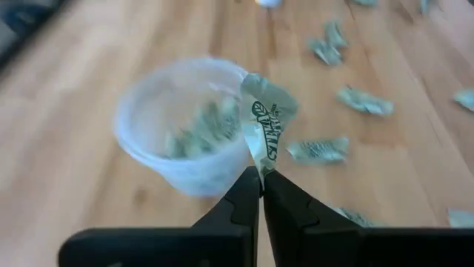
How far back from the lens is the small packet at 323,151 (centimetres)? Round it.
23cm.
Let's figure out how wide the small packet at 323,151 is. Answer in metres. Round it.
0.02m.
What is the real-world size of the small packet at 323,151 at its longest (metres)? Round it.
0.05m.
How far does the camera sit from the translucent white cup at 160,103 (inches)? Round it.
8in.
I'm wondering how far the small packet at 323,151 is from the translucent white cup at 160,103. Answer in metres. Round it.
0.16m.
